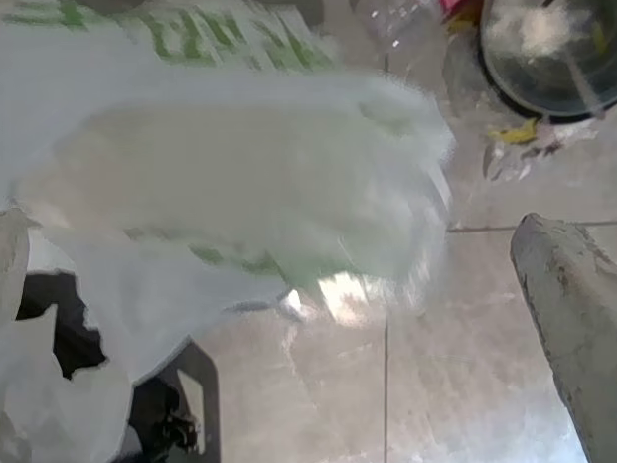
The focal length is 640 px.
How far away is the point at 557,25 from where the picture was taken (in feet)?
2.13

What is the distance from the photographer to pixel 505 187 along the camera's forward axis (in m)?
0.75

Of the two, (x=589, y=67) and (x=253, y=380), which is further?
(x=253, y=380)

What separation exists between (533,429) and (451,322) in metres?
0.17

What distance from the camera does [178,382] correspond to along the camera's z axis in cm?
76.1

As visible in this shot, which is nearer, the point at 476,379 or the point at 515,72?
the point at 515,72

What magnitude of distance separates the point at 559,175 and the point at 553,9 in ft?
0.62

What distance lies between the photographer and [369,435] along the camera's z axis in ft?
2.60

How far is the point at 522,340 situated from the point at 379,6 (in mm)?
412

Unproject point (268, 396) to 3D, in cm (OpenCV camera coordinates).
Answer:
(-5.0, 20.2, 77.4)

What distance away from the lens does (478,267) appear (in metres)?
0.77

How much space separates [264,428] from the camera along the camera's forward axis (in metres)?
0.78

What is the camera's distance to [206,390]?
76.6cm

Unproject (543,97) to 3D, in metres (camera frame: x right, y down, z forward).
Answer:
(0.222, -0.127, 0.661)

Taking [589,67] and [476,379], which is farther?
[476,379]

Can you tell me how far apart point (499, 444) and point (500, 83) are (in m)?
0.43

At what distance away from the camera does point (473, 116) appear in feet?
2.40

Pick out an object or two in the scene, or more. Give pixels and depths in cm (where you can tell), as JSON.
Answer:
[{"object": "steel bin", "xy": [570, 18], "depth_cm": 64.9}, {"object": "trash bag", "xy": [179, 178]}]
